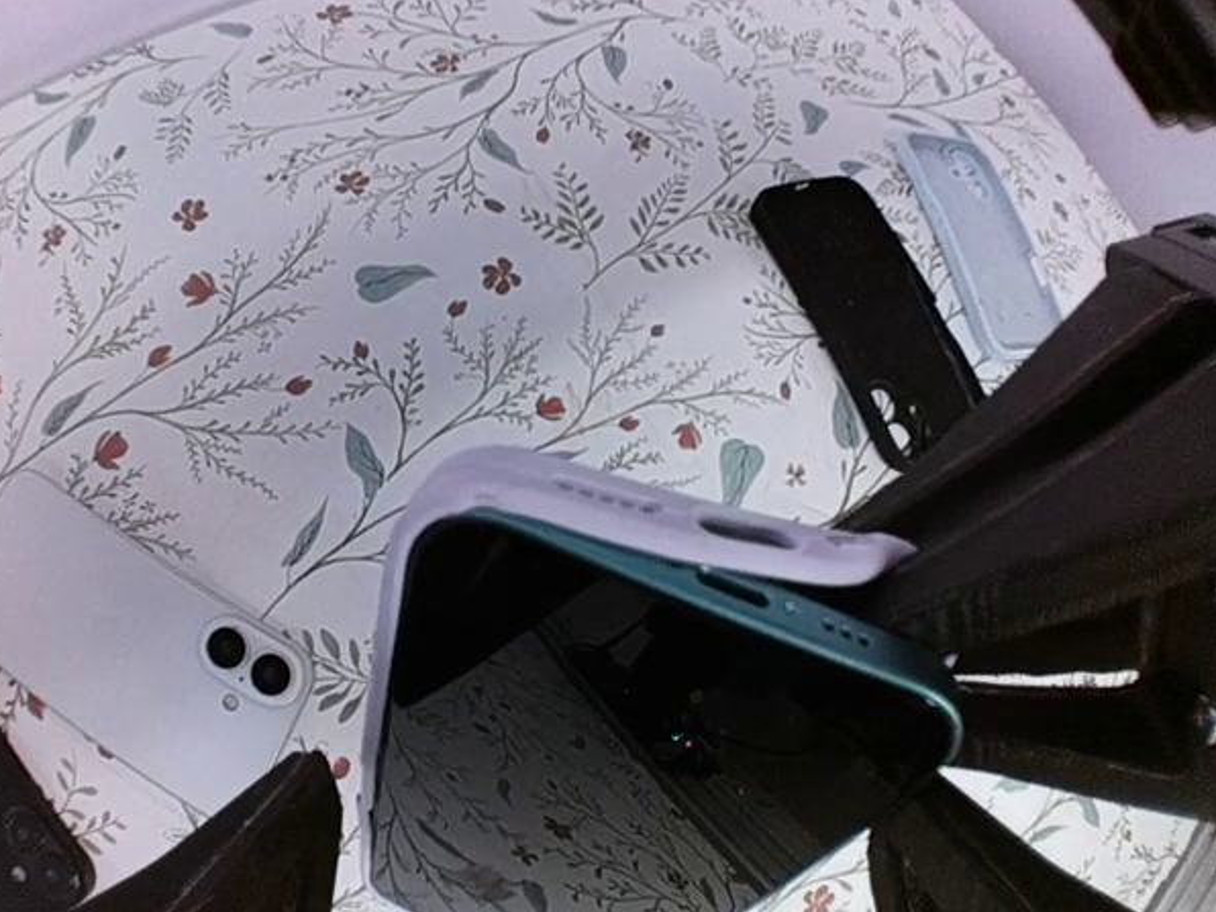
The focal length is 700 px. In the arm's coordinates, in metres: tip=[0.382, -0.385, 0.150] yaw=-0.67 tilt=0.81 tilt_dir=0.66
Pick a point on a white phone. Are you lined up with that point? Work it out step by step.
White phone: at (160, 670)
Going straight down, the gripper lands at: (602, 797)
Error right in the picture ≈ -0.121 m
Error up in the picture ≈ 0.010 m
Picture right, in the arm's axes = (cos(yaw), sin(yaw)) = (cos(-0.67), sin(-0.67)) = (0.784, -0.621)
Picture up, in the arm's axes = (-sin(yaw), cos(yaw)) = (0.621, 0.784)
Move = error right · picture right + error up · picture up = -0.121 · (0.784, -0.621) + 0.010 · (0.621, 0.784) = (-0.089, 0.083) m
Target = tip + move = (0.382, -0.385) + (-0.089, 0.083) = (0.293, -0.302) m
Distance to move = √((-0.089)² + 0.083²) = 0.122 m
Lined up (within 0.02 m)? 0.122 ≥ 0.02, so no
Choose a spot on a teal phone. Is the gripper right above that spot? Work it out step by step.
Teal phone: at (776, 721)
Going straight down, the gripper lands at: (602, 797)
Error right in the picture ≈ 0.013 m
Error up in the picture ≈ 0.012 m
Picture right, in the arm's axes = (cos(yaw), sin(yaw)) = (cos(-0.67), sin(-0.67)) = (0.784, -0.621)
Picture up, in the arm's axes = (-sin(yaw), cos(yaw)) = (0.621, 0.784)
Move = error right · picture right + error up · picture up = 0.013 · (0.784, -0.621) + 0.012 · (0.621, 0.784) = (0.018, 0.001) m
Target = tip + move = (0.382, -0.385) + (0.018, 0.001) = (0.400, -0.384) m
Distance to move = √(0.018² + 0.001²) = 0.018 m
Lined up (within 0.02 m)? 0.018 < 0.02, so yes
